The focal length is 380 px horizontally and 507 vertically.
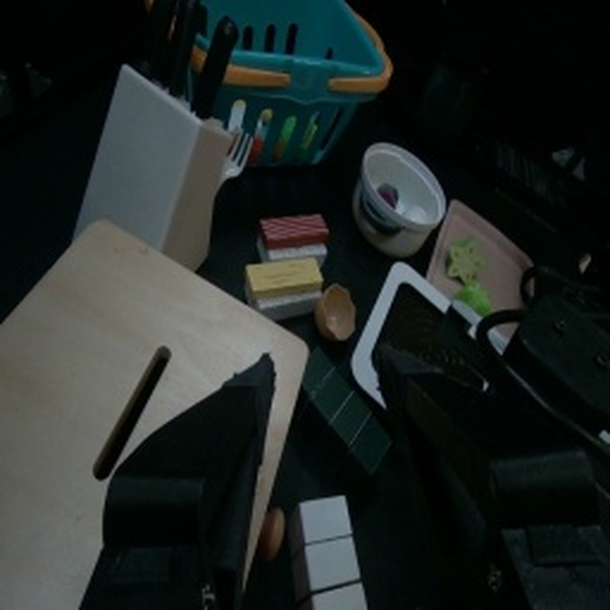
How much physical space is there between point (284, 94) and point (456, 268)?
275mm

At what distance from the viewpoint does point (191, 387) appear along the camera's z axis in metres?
0.197

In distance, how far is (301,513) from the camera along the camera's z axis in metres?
0.261

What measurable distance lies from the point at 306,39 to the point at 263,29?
0.062m

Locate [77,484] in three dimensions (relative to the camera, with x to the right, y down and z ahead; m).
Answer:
(-0.097, 0.056, 0.157)

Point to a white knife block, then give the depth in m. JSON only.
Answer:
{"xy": [156, 156], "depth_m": 0.273}

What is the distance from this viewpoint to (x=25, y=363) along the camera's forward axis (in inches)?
6.72

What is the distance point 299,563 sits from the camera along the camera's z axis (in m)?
0.257

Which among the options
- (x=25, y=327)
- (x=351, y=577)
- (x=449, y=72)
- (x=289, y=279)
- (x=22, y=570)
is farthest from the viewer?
(x=449, y=72)

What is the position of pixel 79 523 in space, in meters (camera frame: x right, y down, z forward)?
(-0.093, 0.067, 0.153)

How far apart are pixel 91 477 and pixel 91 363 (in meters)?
0.043

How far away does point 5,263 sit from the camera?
0.302 m

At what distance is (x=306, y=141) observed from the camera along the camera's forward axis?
46.1 centimetres

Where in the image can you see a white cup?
(394, 196)

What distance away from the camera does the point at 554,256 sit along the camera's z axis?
2.066ft

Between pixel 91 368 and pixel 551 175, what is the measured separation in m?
0.858

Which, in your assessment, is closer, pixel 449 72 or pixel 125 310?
pixel 125 310

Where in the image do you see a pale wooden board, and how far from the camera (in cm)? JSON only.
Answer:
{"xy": [120, 358], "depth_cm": 18.9}

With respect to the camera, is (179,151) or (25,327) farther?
(179,151)

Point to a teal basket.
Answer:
(299,60)

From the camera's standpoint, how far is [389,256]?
47.3cm
